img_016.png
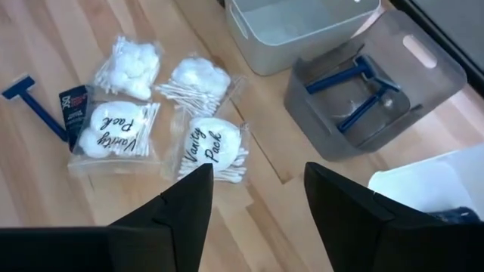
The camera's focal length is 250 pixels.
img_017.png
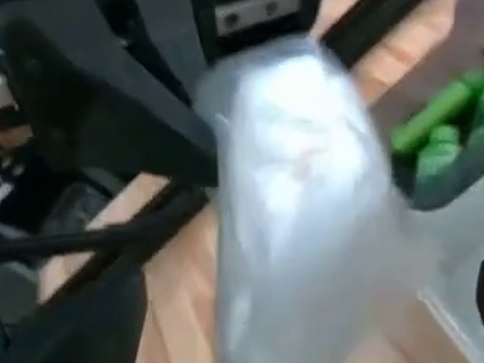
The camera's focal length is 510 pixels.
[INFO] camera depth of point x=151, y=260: 0.637 metres
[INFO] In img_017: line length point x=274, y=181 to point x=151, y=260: 0.552 metres
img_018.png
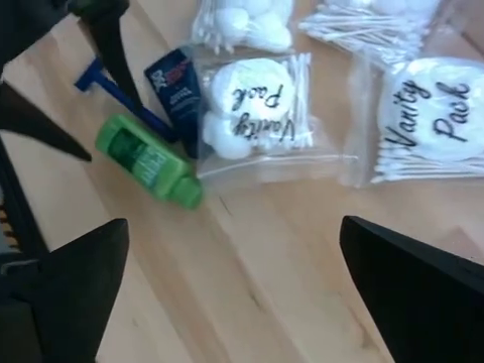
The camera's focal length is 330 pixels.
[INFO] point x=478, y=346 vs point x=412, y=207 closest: point x=478, y=346
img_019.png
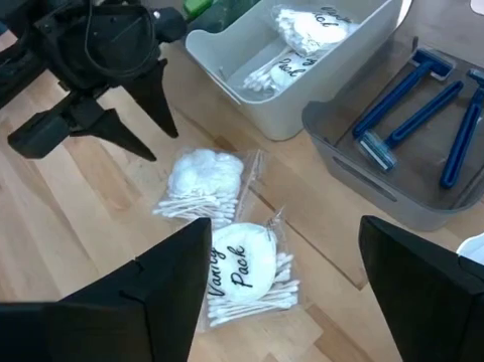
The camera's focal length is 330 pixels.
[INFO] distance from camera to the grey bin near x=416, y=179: 0.285 metres
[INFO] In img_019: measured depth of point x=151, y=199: 0.375 metres
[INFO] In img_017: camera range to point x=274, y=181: 0.107 metres
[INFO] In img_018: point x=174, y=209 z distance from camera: 0.260 metres
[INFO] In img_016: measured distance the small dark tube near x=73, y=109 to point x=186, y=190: 0.321 metres
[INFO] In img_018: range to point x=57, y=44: 0.311 metres
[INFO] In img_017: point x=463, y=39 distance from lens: 0.446 metres
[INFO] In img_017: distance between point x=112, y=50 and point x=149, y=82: 0.017 metres
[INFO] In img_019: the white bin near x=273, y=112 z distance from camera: 0.295 metres
